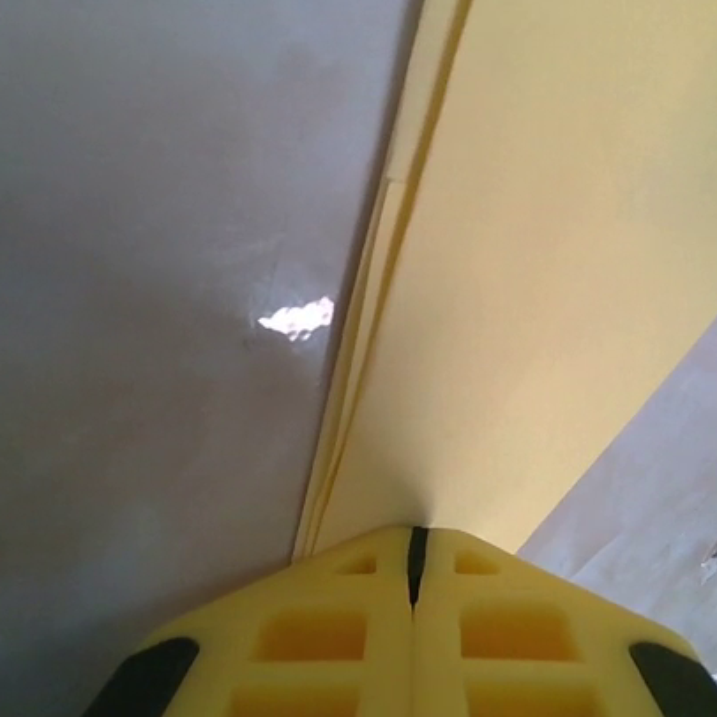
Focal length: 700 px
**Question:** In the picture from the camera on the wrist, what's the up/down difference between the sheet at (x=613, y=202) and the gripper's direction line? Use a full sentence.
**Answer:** In end-effector coordinates, the vertical delta from the gripper's pointing axis to the sheet at (x=613, y=202) is 44 mm up.

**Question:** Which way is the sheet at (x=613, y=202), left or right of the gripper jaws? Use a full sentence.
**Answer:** In this image, the sheet at (x=613, y=202) sits on the gripper's right.

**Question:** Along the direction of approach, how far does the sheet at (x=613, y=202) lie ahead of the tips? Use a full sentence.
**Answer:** The approach depth from the fingertips to the sheet at (x=613, y=202) is about 23 mm.

